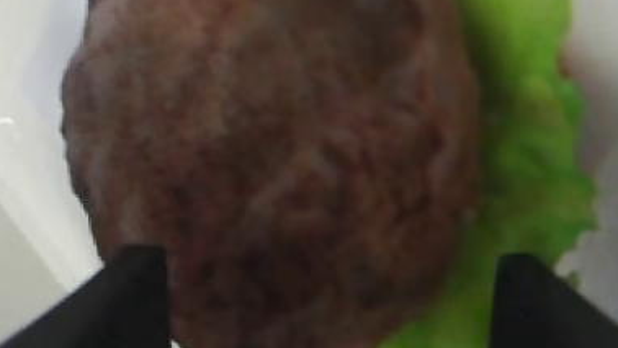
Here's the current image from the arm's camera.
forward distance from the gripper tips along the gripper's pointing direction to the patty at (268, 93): 2.1 centimeters
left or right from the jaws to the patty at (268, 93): left
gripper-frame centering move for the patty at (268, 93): 1.1 centimeters left and 2.5 centimeters up
